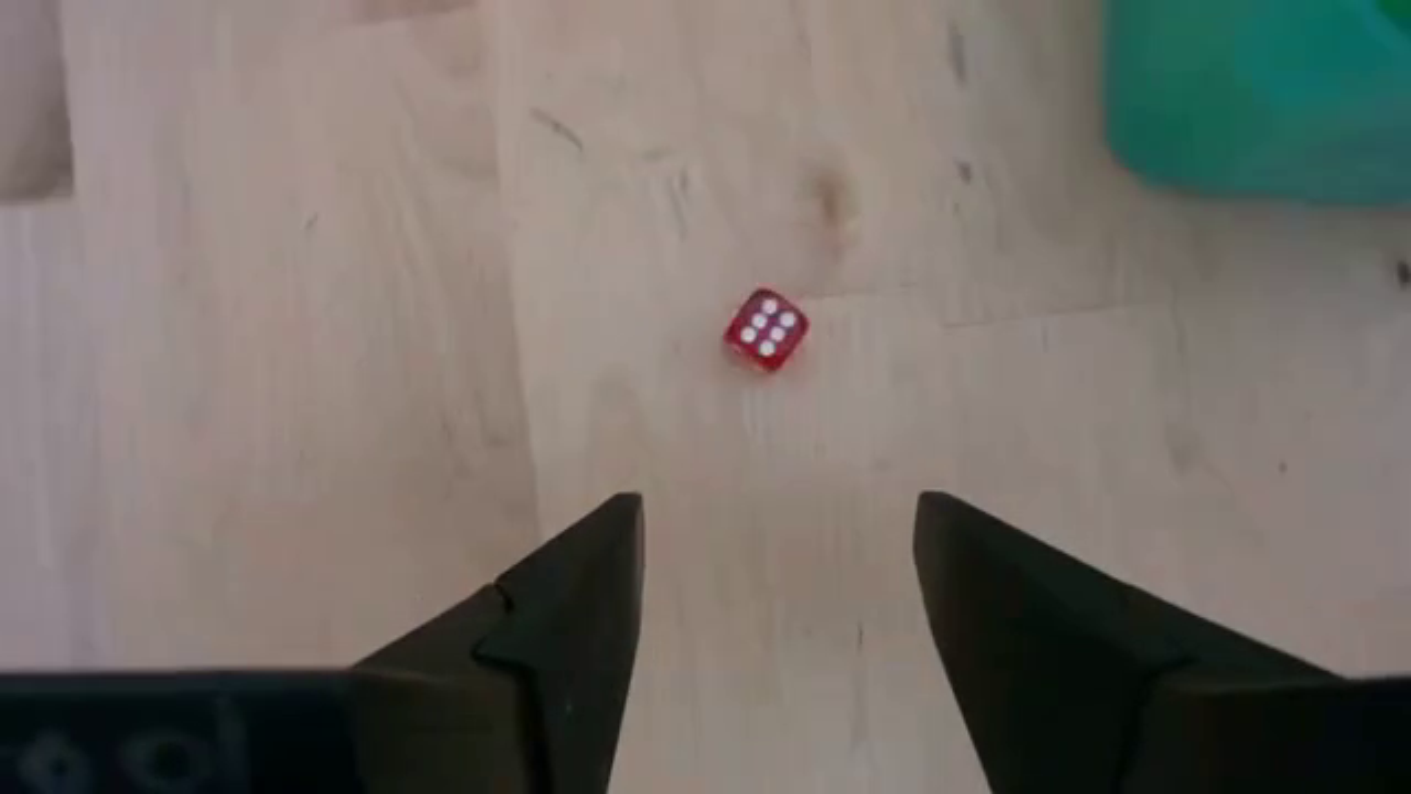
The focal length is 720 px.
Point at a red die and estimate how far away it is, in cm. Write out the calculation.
Pixel: (766, 329)
Endpoints: (747, 359), (786, 300)
Size in pixels = √((786 - 747)² + (359 - 300)²) = 71 px
Physical size ≈ 1.5 cm
Distance = focal length · physical size / size in pixels = 720 · 1.5 / 71 = 15.2 cm
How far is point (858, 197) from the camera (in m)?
0.16
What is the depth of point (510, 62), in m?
0.17
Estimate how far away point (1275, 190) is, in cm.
15.4
